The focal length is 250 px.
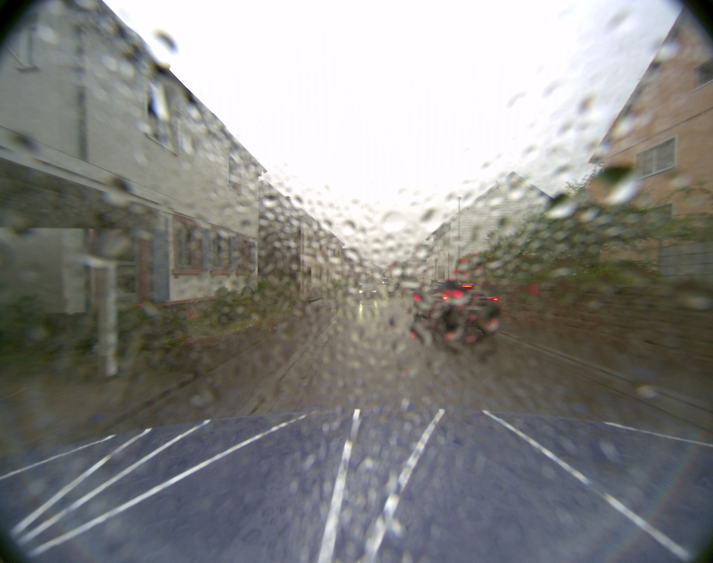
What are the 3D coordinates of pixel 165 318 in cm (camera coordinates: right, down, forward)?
(-519, 93, 675)

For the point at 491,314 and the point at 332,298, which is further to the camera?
the point at 332,298

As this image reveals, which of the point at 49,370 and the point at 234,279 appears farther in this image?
the point at 234,279

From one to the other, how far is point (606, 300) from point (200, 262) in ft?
36.2

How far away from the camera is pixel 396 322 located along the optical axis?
10.1m

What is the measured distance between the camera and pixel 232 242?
983cm

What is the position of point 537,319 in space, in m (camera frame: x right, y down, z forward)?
(5.68, 1.12, 7.93)

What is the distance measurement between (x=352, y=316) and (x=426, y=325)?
14.2 ft

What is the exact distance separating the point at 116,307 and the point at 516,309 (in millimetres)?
11761

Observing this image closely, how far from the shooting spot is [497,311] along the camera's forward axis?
586cm

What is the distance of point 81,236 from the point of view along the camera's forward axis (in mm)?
3303

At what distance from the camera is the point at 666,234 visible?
21.1ft

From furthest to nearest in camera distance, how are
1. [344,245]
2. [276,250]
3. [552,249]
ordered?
[344,245] > [276,250] > [552,249]

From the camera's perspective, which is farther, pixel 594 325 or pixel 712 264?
pixel 594 325

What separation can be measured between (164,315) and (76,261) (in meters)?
2.24

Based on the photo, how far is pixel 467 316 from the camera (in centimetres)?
608

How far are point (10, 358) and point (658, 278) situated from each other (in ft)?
40.1

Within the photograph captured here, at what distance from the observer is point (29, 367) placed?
4052 mm

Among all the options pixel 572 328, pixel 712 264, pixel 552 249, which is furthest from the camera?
pixel 552 249

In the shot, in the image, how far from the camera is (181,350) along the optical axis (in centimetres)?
427

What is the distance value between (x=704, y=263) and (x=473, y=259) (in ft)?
45.5

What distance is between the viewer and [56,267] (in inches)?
175

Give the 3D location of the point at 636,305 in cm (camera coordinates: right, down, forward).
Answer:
(561, 42, 505)
